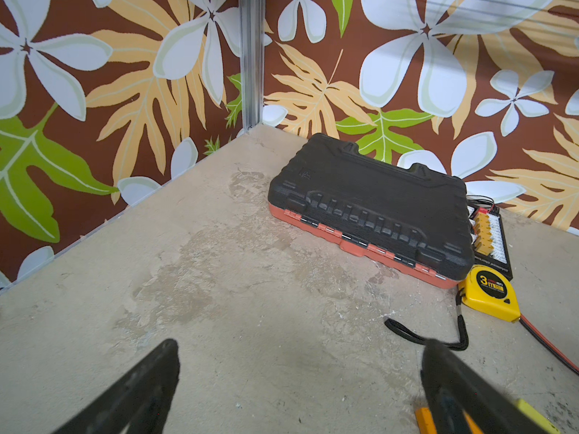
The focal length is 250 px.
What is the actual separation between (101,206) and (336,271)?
1.160ft

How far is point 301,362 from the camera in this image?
0.24 m

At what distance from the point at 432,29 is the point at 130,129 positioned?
0.49 m

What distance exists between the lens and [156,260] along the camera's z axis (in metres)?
0.30

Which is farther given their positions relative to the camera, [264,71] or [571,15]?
[264,71]

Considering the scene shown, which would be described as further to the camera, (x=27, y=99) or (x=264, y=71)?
(x=264, y=71)

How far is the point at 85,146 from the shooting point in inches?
12.97

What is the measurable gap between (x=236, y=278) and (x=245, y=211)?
4.28 inches

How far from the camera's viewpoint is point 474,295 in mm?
278

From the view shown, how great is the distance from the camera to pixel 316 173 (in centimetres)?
36.0

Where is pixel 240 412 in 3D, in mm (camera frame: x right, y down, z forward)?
(-41, 153, 210)

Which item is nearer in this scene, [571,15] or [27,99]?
[27,99]

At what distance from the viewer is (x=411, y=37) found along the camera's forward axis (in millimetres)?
404

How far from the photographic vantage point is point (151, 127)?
0.40 metres

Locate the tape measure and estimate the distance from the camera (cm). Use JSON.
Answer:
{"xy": [490, 291], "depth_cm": 28.0}

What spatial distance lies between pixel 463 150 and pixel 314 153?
299 mm

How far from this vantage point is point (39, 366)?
0.22m

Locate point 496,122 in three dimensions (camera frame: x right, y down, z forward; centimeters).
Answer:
(35.9, -15.3, 40.9)
